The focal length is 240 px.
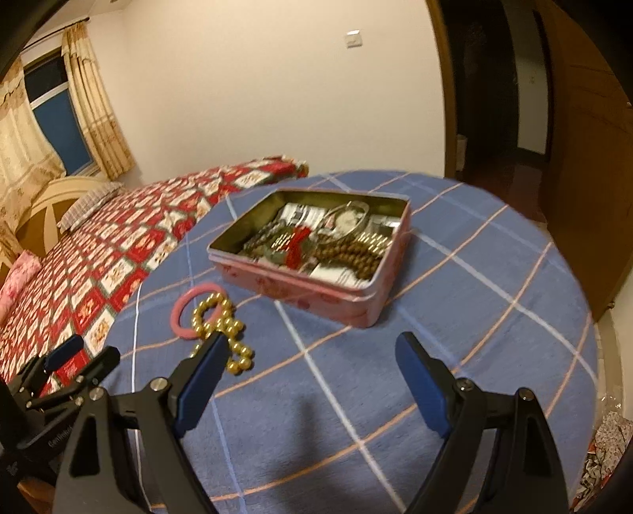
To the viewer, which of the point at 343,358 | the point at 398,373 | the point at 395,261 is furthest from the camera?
the point at 395,261

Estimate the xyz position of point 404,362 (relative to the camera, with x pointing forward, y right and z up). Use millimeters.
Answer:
(98, 43, -42)

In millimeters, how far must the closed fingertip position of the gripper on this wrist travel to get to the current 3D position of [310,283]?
70

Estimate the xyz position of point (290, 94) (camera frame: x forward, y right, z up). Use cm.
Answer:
(118.9, -11.3, 107.0)

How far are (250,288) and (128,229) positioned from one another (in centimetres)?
58.2

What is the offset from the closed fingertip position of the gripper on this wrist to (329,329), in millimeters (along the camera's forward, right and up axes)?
(74, 16, -15)

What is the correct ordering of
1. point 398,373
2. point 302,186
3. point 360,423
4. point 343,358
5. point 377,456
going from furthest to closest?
point 302,186 > point 343,358 > point 398,373 > point 360,423 > point 377,456

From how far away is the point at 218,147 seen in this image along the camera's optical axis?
1669 mm

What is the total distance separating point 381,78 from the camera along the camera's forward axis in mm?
936

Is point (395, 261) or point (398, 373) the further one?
point (395, 261)

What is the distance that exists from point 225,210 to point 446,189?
1.227 feet

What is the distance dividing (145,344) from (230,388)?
0.425 ft

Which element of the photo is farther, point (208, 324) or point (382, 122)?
point (382, 122)

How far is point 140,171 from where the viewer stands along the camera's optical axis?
5.791 feet

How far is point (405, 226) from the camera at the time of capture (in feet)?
0.76

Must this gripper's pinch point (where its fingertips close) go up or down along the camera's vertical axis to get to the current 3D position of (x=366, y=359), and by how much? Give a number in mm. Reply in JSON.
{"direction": "down", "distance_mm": 32}

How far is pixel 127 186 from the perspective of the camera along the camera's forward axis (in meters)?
1.70

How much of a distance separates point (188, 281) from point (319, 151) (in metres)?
1.38

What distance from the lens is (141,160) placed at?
1733mm

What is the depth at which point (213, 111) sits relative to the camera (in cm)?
143.2

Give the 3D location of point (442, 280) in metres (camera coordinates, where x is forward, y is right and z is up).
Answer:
(0.210, 0.130, -0.010)

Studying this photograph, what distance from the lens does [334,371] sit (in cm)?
17.4

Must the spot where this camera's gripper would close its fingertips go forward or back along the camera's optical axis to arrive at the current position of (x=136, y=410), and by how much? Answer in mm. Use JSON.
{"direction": "back", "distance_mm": 76}

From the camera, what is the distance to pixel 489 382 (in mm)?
127

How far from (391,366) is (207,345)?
13.3cm

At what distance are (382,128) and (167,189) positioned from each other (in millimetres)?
1137

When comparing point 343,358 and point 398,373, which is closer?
point 398,373
